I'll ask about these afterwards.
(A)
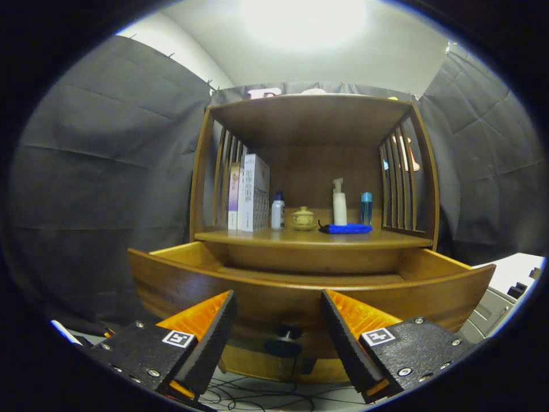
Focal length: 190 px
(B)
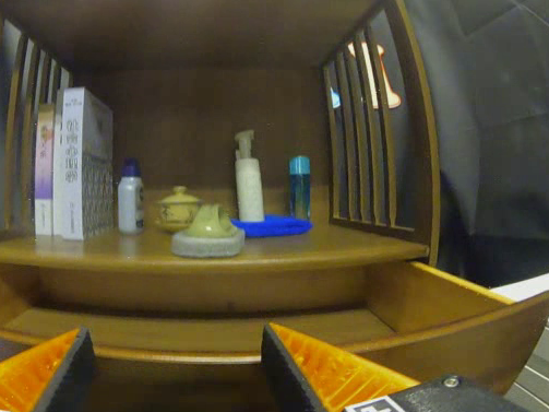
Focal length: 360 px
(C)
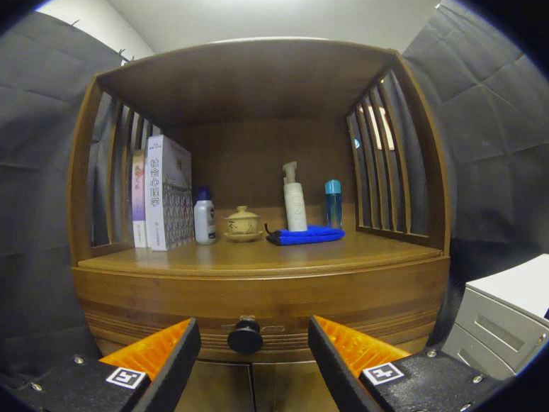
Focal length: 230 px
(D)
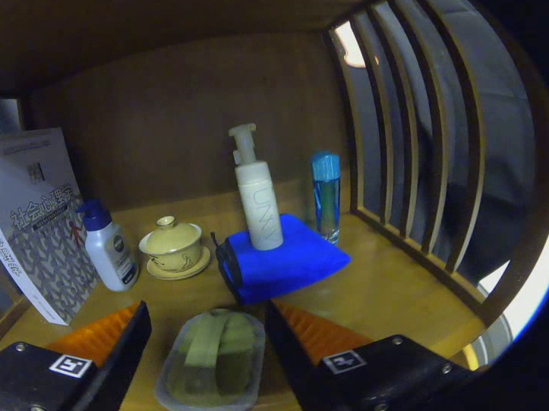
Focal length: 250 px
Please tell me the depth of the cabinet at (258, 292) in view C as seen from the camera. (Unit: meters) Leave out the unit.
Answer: 0.233
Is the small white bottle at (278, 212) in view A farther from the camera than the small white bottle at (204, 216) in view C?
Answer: Yes.
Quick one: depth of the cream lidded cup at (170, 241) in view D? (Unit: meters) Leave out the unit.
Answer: 0.262
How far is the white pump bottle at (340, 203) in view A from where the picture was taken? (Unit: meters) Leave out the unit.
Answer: 0.578
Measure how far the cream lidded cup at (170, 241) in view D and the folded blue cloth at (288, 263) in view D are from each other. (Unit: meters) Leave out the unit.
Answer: 0.139
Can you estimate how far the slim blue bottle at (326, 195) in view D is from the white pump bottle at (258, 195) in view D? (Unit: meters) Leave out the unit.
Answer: 0.085
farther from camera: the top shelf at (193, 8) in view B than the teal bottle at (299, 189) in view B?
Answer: No.
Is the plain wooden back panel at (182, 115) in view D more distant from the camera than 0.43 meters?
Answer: No.
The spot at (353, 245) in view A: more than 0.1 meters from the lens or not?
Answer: Yes.
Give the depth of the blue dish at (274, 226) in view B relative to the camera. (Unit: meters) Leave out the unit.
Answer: 0.538
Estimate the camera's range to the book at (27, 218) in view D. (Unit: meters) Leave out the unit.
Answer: 0.154
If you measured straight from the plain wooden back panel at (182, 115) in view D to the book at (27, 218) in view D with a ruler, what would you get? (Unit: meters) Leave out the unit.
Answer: 0.257
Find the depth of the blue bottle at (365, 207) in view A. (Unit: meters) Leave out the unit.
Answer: 0.547
